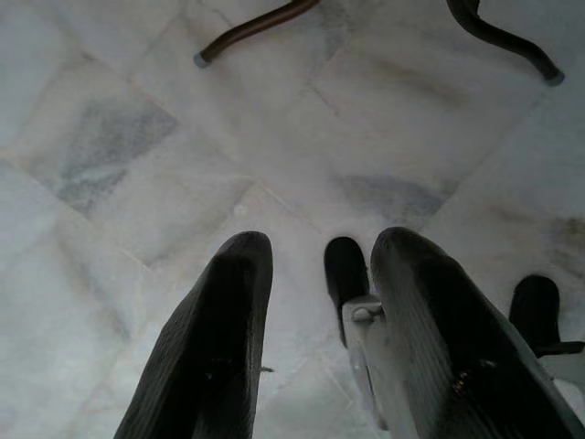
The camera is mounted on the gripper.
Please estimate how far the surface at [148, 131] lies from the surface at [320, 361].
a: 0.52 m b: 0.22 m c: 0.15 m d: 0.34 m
a: 0.52 m
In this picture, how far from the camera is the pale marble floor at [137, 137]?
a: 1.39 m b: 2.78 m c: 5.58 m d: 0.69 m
d: 0.69 m
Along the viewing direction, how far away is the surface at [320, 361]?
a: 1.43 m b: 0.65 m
b: 0.65 m
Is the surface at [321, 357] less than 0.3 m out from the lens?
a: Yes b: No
b: No
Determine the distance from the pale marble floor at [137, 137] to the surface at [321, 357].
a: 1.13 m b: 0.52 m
b: 0.52 m
